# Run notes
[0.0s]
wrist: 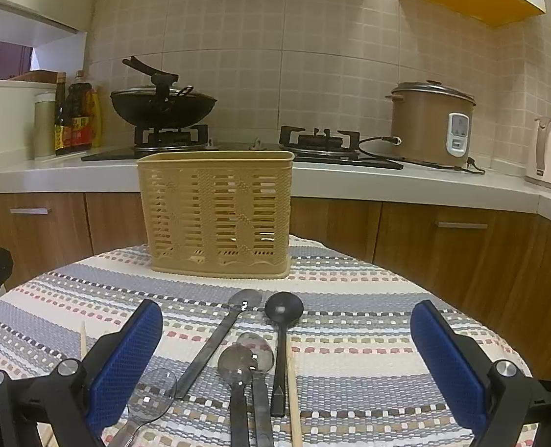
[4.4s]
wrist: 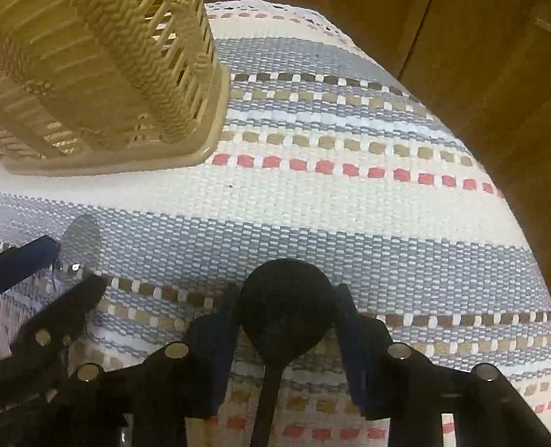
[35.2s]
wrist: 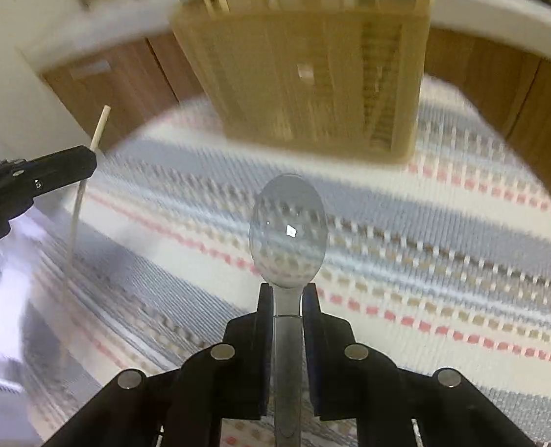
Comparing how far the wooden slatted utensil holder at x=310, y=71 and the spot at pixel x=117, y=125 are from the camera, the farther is the spot at pixel x=117, y=125.
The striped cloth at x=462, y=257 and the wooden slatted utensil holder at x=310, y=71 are 17.0 cm apart.
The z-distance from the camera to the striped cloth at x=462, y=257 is 18.9 cm.
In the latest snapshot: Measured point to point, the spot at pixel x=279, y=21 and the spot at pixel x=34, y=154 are 74.5 cm apart.
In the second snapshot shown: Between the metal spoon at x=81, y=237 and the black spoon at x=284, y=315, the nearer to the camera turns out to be the black spoon.
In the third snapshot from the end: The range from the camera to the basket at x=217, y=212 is 33.6 cm.
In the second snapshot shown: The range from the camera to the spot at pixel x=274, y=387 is 11.3 cm.
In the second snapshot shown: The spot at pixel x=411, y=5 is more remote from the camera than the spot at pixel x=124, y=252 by 8.4 cm.
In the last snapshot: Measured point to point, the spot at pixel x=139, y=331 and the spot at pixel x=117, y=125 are 60.7 cm apart.
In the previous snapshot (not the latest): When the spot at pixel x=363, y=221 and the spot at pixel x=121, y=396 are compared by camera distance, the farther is the spot at pixel x=363, y=221.
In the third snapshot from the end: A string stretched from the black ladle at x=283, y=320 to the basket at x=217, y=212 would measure 14.1 cm.
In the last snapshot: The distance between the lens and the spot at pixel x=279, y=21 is 15.1 cm.
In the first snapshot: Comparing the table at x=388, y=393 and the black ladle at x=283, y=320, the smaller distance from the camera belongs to the table.
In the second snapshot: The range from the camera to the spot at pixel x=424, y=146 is 13.9 cm.
